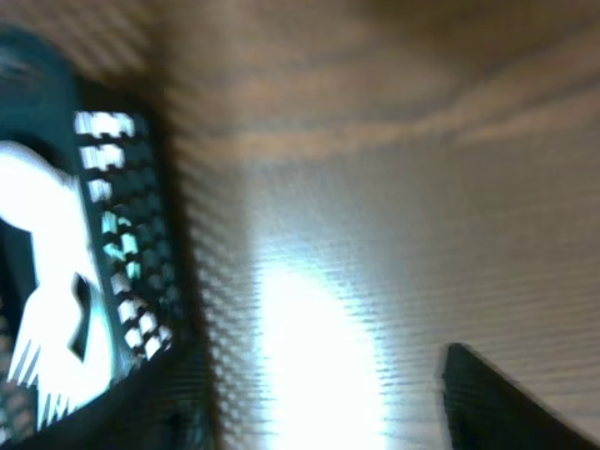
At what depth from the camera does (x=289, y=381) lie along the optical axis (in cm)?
24.5

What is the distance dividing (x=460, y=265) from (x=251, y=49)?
0.155 m

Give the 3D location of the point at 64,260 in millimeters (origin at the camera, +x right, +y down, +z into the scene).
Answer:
(-125, 19, 222)

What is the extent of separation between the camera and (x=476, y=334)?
8.67 inches

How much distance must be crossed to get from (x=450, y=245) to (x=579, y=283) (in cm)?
7.1

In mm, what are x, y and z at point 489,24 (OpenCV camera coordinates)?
(88, -93, 183)

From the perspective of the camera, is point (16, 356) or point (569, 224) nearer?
point (569, 224)

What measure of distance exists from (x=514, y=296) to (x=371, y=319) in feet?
0.255

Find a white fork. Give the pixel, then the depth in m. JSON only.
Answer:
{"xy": [43, 288], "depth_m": 0.225}

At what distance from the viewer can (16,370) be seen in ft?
0.757

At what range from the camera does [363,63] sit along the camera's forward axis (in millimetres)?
195

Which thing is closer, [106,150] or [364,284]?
[106,150]

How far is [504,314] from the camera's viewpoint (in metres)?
0.215

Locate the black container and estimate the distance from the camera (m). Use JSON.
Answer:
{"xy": [130, 188], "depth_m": 0.181}

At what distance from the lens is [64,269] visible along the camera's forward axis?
22.3cm

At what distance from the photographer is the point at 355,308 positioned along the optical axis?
227 millimetres

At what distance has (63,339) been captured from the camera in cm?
23.4

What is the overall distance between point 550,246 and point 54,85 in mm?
227

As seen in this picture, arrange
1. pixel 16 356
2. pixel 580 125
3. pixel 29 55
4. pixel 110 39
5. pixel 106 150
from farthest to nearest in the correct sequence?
pixel 16 356 > pixel 110 39 > pixel 580 125 > pixel 106 150 > pixel 29 55
